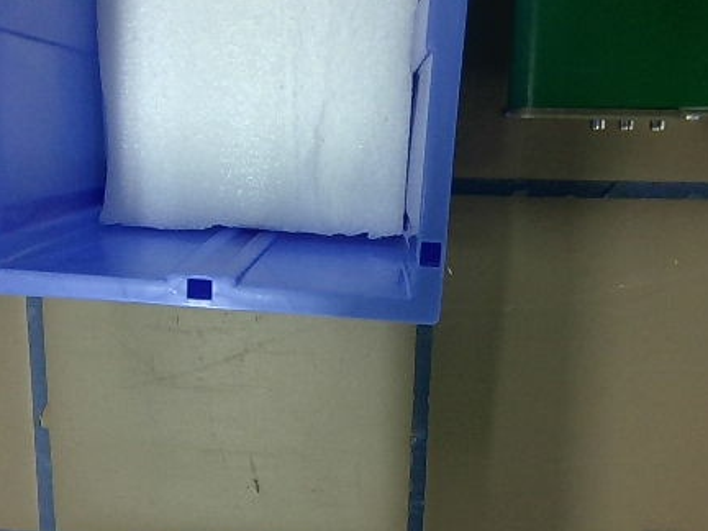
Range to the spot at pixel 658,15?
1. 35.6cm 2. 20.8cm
1
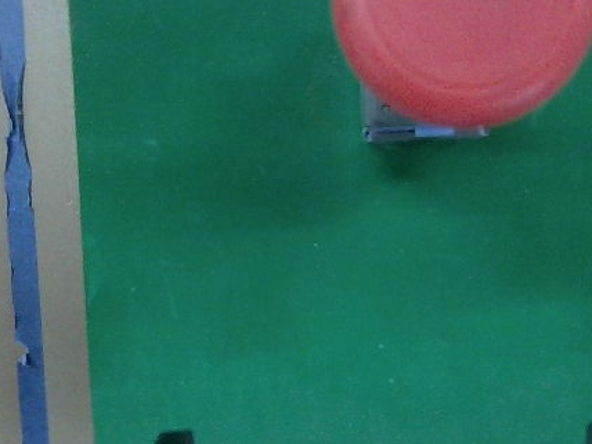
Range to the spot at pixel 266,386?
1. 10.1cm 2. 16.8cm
2
